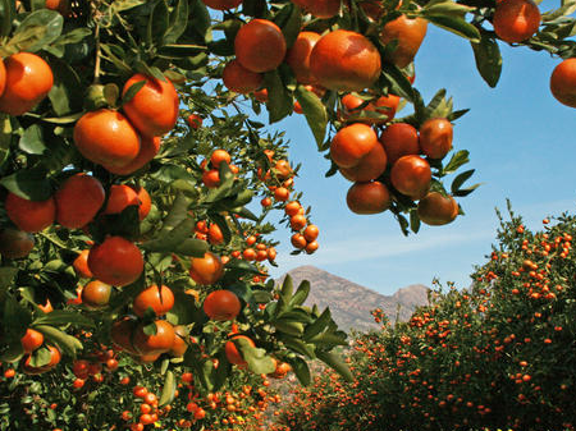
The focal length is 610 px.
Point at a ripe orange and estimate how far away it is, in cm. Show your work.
Position in the image: (344, 62)
Endpoints: (311, 55), (382, 68)
Span in the image = √((382 - 311)² + (68 - 55)²) = 72 px
Actual span ≈ 7.0 cm
Distance = focal length · actual span / span in the image = 610 · 7.0 / 72 = 59.3 cm
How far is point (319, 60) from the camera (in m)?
0.60
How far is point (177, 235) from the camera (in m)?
0.72
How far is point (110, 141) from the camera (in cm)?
62.7
